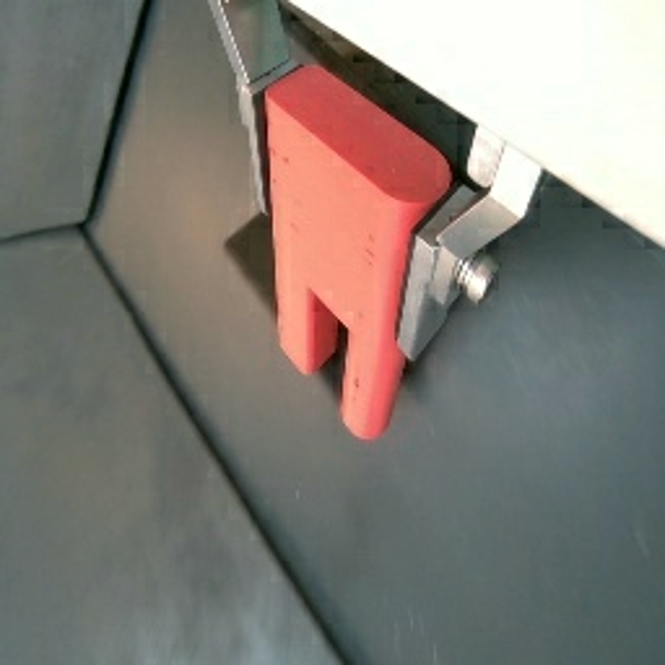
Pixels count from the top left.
In this image, the depth of pixel x=19, y=37 is roughly 30.8 cm.
The depth of pixel x=105, y=502 is 29.7 cm.
distance from pixel x=24, y=307 to pixel x=19, y=37 is roughly 16.3 cm
The 3D distance between pixel x=406, y=102 and pixel x=372, y=237 comes to 11.5 cm.
